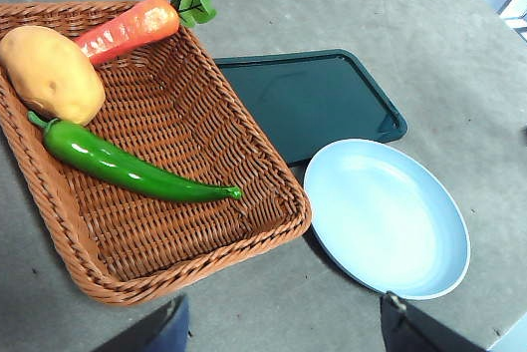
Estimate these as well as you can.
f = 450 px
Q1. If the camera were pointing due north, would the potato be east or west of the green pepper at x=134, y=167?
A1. West.

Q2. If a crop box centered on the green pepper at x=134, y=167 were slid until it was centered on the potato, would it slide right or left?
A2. Left.

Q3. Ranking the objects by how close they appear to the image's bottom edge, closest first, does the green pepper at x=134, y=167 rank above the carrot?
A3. Yes.

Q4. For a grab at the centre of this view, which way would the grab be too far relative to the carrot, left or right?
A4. Right.

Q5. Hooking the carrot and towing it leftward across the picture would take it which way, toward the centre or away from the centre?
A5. Away from the centre.

